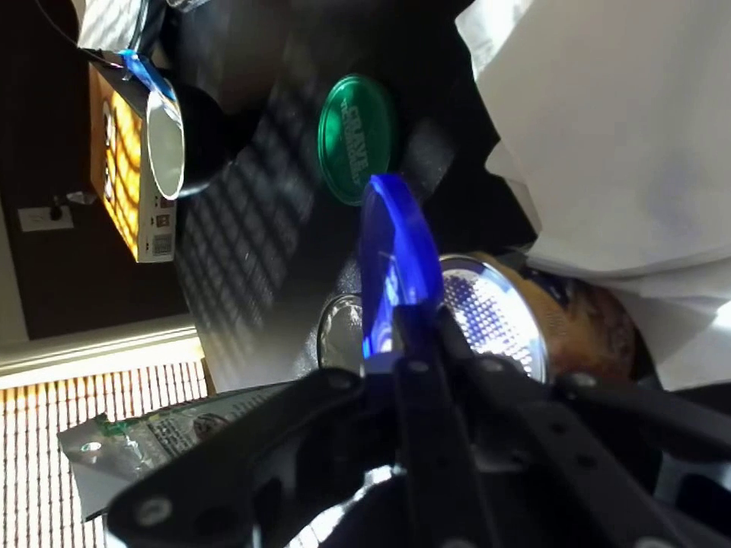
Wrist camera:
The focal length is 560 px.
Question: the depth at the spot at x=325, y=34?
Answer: 0.412 m or so.

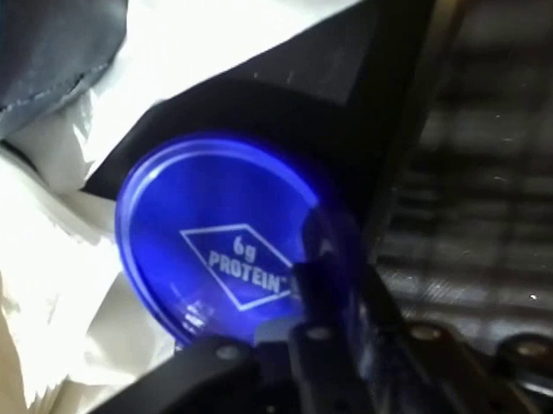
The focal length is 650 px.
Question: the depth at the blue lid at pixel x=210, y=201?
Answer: 0.190 m or so.

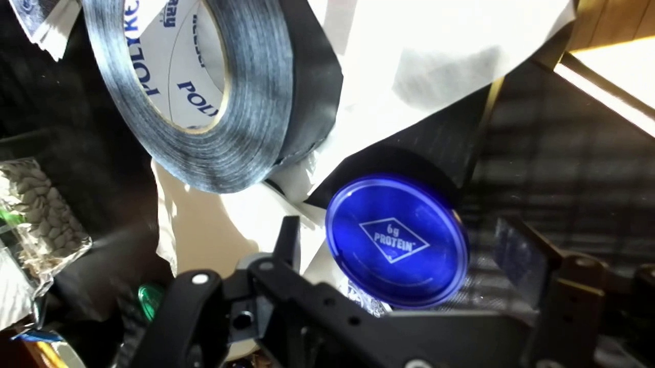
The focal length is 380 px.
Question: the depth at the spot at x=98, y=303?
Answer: 0.613 m or so.

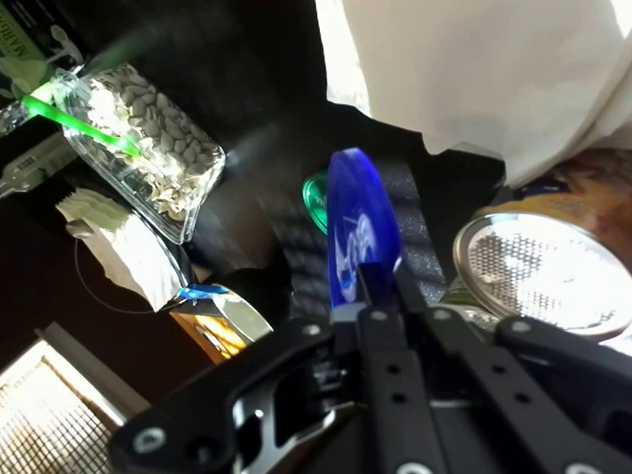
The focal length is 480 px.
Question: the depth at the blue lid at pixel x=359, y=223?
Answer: 0.178 m or so.

